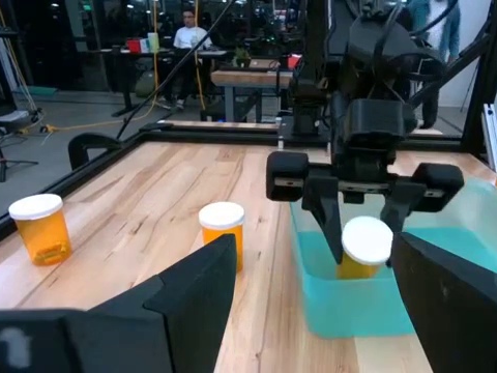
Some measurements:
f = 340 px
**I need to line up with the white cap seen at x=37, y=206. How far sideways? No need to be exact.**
Left 10 inches.

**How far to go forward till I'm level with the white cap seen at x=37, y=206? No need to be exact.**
8 inches.

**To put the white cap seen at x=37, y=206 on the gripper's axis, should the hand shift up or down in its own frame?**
Down.

